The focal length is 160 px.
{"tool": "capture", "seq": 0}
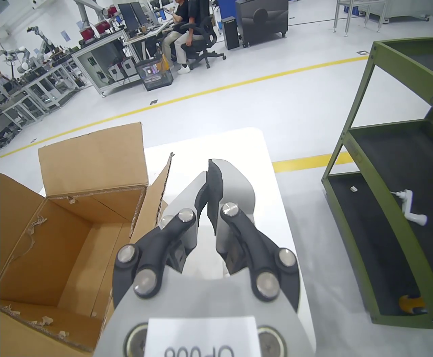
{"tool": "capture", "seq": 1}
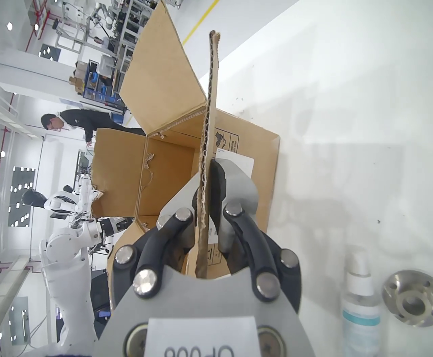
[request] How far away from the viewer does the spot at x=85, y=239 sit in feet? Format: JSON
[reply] {"estimate_ft": 1.5}
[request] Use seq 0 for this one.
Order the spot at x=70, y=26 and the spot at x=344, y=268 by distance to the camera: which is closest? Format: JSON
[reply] {"estimate": "spot at x=344, y=268"}
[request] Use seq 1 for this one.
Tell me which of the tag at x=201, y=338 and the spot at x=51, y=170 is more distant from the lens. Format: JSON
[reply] {"estimate": "spot at x=51, y=170"}
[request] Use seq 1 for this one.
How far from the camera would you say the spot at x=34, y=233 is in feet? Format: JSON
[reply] {"estimate_ft": 15.6}
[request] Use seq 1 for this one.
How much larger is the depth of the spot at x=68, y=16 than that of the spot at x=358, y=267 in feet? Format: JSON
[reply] {"estimate_ft": 12.1}
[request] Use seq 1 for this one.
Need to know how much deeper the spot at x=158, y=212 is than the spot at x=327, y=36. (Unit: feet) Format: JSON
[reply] {"estimate_ft": 0.8}
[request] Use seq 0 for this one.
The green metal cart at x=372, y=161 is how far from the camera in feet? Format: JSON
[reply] {"estimate_ft": 1.8}
